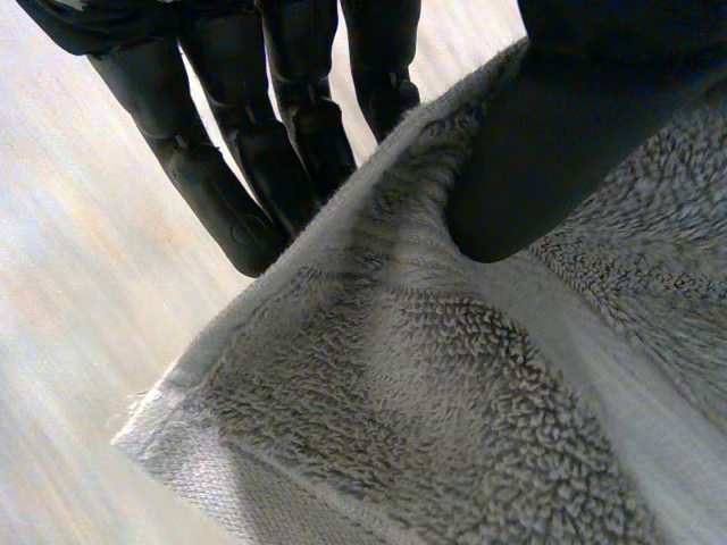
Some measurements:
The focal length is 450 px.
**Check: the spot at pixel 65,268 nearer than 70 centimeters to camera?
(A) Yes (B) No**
A

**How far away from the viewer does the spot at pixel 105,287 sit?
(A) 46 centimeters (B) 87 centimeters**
A

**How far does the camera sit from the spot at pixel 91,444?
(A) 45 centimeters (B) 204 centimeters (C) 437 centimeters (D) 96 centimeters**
A

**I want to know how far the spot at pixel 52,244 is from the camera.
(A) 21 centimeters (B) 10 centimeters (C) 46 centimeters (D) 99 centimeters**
C

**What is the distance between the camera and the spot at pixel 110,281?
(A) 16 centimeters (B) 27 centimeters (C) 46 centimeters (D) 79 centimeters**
C

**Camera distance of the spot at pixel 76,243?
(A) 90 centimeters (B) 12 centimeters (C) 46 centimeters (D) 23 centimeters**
C

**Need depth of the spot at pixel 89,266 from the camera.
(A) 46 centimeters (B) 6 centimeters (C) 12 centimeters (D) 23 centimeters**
A

